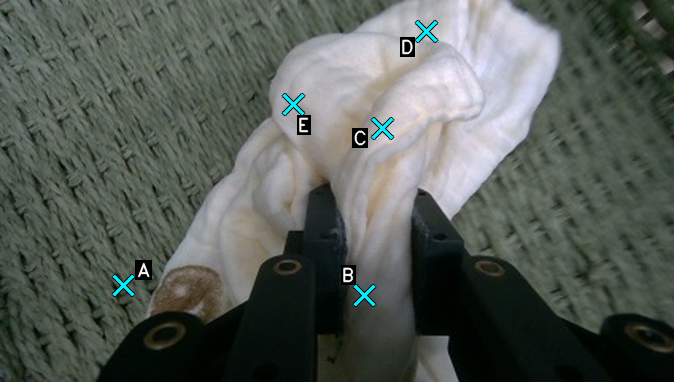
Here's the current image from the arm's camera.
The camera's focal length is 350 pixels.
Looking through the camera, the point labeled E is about 9.8 cm away.
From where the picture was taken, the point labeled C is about 8.7 cm away.
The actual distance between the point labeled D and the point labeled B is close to 7.8 cm.
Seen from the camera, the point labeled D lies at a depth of 10.3 cm.
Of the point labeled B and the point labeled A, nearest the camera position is the point labeled B.
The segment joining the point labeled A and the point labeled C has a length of 11.4 cm.
